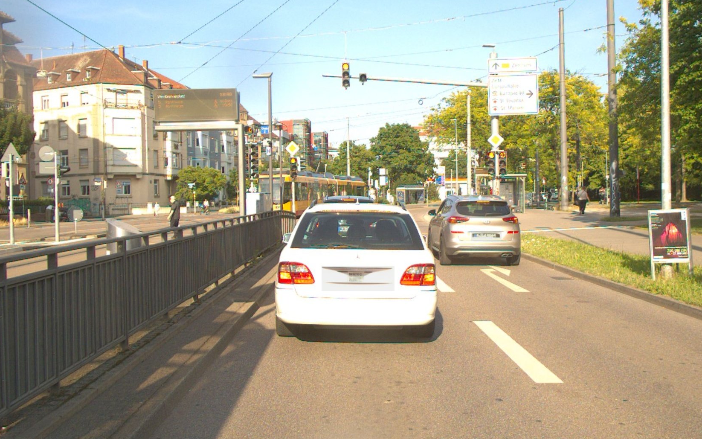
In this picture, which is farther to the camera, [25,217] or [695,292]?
[25,217]

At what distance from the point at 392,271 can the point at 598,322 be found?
11.3ft

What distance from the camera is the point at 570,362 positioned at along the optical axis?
658 cm

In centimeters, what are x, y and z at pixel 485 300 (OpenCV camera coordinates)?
(209, 120, 1067)

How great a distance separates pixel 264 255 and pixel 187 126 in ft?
11.7

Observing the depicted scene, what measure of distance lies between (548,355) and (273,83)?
1396 cm

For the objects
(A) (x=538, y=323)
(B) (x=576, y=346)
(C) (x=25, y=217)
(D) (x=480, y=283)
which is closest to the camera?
(B) (x=576, y=346)

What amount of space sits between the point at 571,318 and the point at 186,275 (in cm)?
493

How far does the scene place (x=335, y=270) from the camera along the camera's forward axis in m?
6.73

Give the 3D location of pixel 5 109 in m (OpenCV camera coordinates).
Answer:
(-23.54, -7.13, 47.48)

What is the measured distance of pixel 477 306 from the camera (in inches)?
396

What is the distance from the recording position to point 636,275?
1250 centimetres

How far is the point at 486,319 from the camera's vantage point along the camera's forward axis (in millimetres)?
8863

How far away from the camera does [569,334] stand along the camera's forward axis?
26.5 feet

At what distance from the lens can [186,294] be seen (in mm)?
8314

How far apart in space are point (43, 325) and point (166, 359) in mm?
1701

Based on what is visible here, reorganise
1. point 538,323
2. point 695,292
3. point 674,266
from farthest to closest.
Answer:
point 674,266
point 695,292
point 538,323

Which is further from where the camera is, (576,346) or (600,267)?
(600,267)

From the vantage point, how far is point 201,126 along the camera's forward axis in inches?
541

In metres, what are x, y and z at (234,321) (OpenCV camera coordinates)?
(-1.36, 1.13, 8.13)

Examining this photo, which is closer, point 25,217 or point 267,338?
point 267,338

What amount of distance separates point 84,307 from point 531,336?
16.0 ft

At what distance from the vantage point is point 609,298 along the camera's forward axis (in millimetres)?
10831
